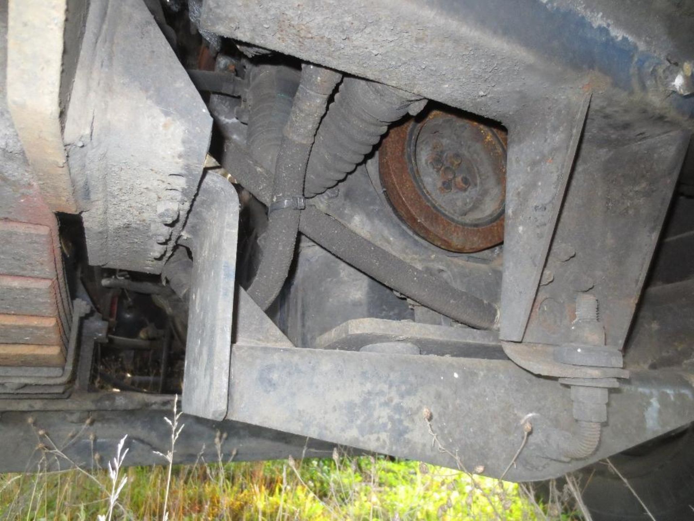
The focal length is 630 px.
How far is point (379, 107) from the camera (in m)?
0.636
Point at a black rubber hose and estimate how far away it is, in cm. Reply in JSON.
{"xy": [367, 251], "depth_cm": 73.5}
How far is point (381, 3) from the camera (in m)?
0.513
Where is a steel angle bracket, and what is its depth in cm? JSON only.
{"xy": [536, 200], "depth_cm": 62.3}
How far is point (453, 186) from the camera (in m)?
0.869
